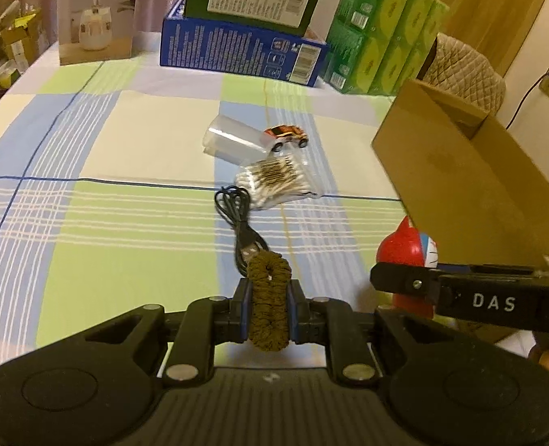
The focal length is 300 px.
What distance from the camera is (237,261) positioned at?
25.4 centimetres

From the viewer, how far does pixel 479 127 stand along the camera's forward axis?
1.419ft

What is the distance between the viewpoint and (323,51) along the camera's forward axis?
455 mm

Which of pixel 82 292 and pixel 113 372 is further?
pixel 82 292

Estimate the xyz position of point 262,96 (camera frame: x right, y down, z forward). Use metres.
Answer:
(-0.019, -0.199, 0.445)

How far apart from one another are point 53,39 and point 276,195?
1158 mm

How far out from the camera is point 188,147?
0.331 m

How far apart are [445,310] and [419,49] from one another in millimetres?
637

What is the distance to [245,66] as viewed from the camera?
1.516 ft

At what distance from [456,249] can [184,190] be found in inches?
11.54

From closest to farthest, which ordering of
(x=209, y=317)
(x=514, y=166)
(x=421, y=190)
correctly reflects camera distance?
(x=209, y=317) < (x=421, y=190) < (x=514, y=166)

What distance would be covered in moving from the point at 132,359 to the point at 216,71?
19.53 inches

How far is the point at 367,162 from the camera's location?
1.351 feet

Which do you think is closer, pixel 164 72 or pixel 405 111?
pixel 405 111

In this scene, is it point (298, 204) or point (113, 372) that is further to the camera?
point (298, 204)

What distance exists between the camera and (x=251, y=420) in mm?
48

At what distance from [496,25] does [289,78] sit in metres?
0.723

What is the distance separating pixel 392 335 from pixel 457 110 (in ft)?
1.511

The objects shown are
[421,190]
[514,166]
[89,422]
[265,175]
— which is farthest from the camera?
[514,166]

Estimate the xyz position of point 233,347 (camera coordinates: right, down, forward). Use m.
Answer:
(-0.030, 0.093, 0.210)

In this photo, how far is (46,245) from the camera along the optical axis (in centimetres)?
20.8

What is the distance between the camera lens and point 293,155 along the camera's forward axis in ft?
1.100

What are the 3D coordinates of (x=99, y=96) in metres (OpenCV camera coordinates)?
(-0.246, -0.176, 0.345)
